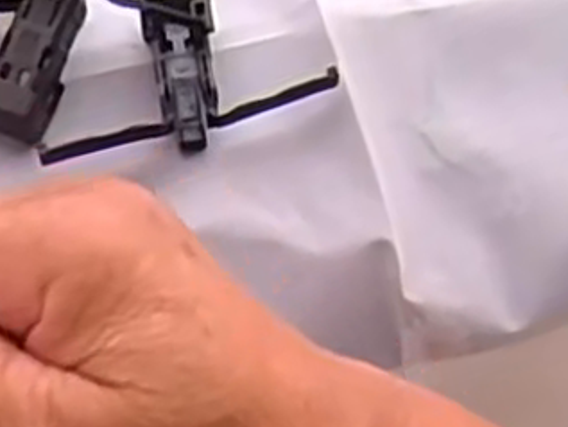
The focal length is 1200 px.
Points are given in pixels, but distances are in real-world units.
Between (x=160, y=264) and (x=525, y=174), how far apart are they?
0.152m

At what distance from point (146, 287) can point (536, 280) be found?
0.147 meters

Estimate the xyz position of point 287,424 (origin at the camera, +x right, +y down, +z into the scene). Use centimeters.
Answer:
(0.1, 4.0, 22.9)

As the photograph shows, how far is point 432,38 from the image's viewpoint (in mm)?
365

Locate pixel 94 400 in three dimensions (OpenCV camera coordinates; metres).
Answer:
(-0.035, 0.034, 0.218)

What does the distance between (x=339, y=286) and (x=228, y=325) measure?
10.0 centimetres

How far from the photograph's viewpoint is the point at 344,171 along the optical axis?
1.108 feet

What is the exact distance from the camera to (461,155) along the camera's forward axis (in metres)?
0.349

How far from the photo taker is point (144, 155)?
0.343 m

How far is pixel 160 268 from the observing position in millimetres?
226

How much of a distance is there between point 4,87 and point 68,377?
0.441 feet

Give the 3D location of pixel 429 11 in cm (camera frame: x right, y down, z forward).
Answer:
(4.3, -6.0, 37.0)

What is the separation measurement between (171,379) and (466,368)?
0.429 ft

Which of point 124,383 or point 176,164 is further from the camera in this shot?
point 176,164

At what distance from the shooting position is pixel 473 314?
0.330 metres

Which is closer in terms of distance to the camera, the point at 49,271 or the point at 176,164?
the point at 49,271

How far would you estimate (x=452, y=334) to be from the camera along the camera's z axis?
1.074 ft

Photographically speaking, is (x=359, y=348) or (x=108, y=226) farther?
(x=359, y=348)

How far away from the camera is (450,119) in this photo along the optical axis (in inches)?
13.90

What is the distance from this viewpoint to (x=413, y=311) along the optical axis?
32.6 centimetres

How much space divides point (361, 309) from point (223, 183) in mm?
53
